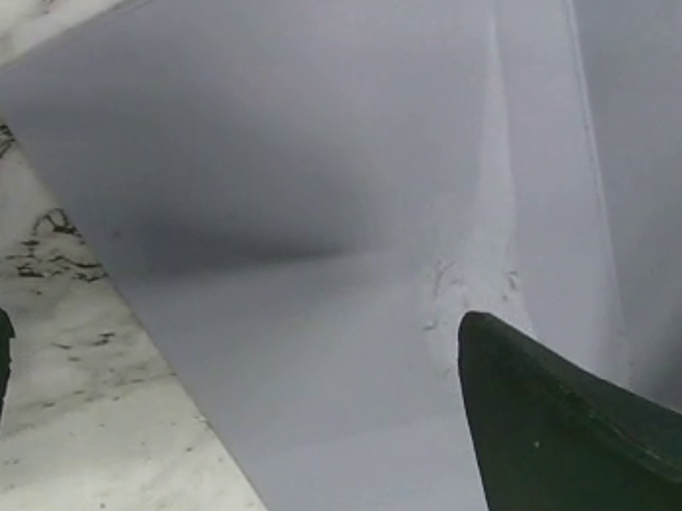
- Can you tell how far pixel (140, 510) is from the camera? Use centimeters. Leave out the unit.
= 18.8
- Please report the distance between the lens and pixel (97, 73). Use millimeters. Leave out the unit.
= 131
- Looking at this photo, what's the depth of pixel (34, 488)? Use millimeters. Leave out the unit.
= 171
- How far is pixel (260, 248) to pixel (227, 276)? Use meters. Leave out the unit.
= 0.009
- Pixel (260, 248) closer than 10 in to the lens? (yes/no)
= yes
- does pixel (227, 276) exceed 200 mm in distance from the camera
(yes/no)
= no
